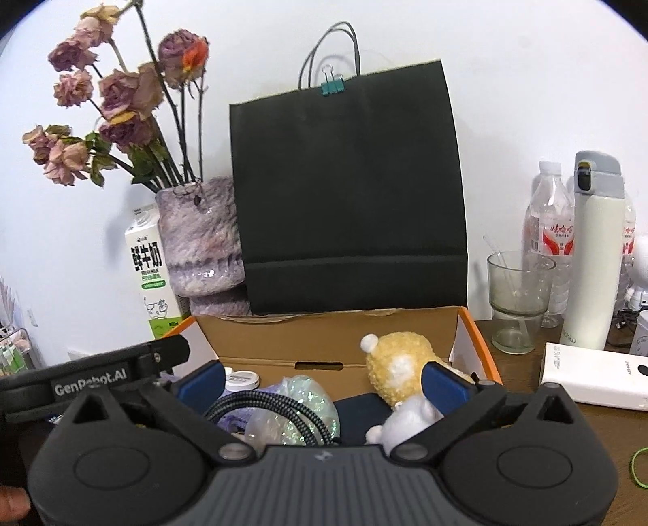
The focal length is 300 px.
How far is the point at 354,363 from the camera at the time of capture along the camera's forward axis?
344 millimetres

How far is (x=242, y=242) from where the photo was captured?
348 millimetres

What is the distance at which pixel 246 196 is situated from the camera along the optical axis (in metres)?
0.330

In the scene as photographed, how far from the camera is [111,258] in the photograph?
1.920 ft

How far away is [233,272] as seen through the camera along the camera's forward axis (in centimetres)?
38.0

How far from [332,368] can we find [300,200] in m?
0.195

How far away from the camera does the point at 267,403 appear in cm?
17.7

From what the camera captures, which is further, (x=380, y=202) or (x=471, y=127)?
(x=471, y=127)

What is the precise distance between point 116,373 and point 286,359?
0.846 ft

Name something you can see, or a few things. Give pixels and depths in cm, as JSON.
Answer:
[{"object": "cardboard box", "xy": [324, 336], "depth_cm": 33.9}, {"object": "black paper bag", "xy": [348, 194], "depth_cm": 30.3}]

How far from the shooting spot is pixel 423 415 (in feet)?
0.469

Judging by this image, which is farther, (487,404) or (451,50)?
(451,50)

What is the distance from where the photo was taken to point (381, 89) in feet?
0.830

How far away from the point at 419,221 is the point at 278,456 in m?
0.272

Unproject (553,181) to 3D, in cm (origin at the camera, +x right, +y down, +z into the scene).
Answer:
(29.7, -14.4, 28.9)

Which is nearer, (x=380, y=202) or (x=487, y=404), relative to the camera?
(x=487, y=404)

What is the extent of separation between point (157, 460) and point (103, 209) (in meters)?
0.731

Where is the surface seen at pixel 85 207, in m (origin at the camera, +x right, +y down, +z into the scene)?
(-0.605, -0.213, 0.560)
